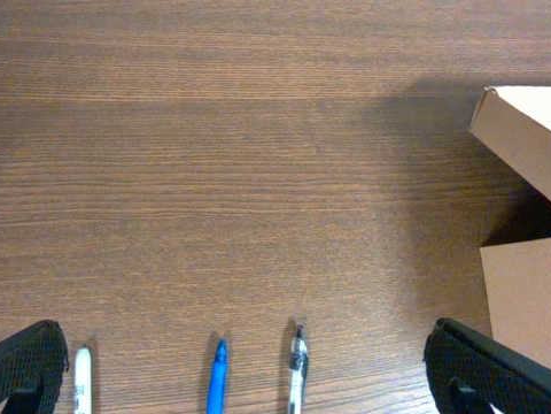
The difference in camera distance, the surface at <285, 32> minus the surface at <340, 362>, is six centimetres.
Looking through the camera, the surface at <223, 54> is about thirty-four centimetres away.
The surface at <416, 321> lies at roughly thirty-two centimetres from the camera.
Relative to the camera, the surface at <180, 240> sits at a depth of thirty centimetres.
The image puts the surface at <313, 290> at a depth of thirty-one centimetres.
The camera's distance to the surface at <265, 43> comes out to thirty-five centimetres.
